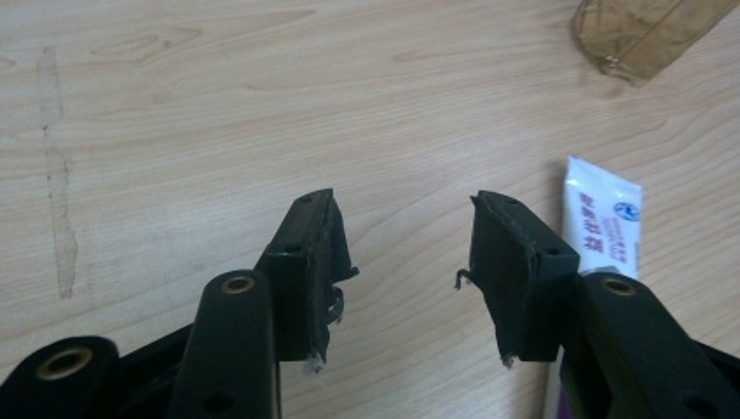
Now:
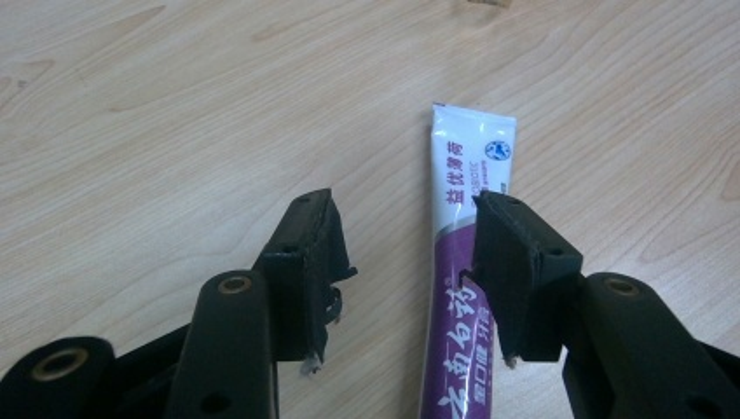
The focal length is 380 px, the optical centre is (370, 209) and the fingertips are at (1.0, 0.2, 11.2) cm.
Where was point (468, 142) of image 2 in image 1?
[599, 197]
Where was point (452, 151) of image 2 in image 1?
[585, 202]
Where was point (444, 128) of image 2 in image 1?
[576, 179]
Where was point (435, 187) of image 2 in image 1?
[571, 231]
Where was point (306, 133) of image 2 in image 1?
[436, 153]
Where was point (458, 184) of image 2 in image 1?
[595, 232]
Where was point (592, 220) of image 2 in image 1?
[712, 303]
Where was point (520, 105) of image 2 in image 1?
[642, 177]
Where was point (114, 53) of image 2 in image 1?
[261, 38]
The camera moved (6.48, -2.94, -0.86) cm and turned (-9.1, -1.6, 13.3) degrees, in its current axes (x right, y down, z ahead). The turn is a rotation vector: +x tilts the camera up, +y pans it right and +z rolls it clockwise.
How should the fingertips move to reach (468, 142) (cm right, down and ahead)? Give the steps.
In image 1: (599, 197)
Lens distortion: small
Without the rotation = (599, 197) rotated by (9.1, 1.6, -13.3) degrees = (604, 79)
Disparity in x = 604 − 468 = 136 px
Pixels from centre = 604 − 370 = 234 px
Depth = (focal length × move right − pixels from centre × move ahead) / disparity = (380 × 6.48 − 234 × (-0.86)) / 136 = (2462.4 − (-201.24)) / 136 = 2663.64 / 136 = 19.6 cm
Right of the camera = (x − centre x) × depth / focal length = (468 − 370) × 19.6 / 380 = 5.1 cm
Down from the camera = (y − centre y) × depth / focal length = (142 − 209) × 19.6 / 380 = -3.5 cm
Offset = (right, down, depth) − fingertips = (5.1, -3.5, 19.6) − (1.0, 0.2, 11.2) = (4.1, -3.7, 8.4) cm
If I closed now, would that point be between the fingertips? no
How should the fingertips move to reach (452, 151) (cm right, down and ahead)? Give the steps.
In image 1: (585, 202)
Lens distortion: small
Without the rotation = (585, 202) rotated by (9.1, 1.6, -13.3) degrees = (590, 88)
Disparity in x = 590 − 452 = 138 px
Pixels from centre = 590 − 370 = 220 px
Depth = (focal length × move right − pixels from centre × move ahead) / disparity = (380 × 6.48 − 220 × (-0.86)) / 138 = (2462.4 − (-189.2)) / 138 = 2651.6 / 138 = 19.2 cm
Right of the camera = (x − centre x) × depth / focal length = (452 − 370) × 19.2 / 380 = 4.1 cm
Down from the camera = (y − centre y) × depth / focal length = (151 − 209) × 19.2 / 380 = -2.9 cm
Offset = (right, down, depth) − fingertips = (4.1, -2.9, 19.2) − (1.0, 0.2, 11.2) = (3.1, -3.1, 8.0) cm
If I closed now, would that point be between the fingertips? no
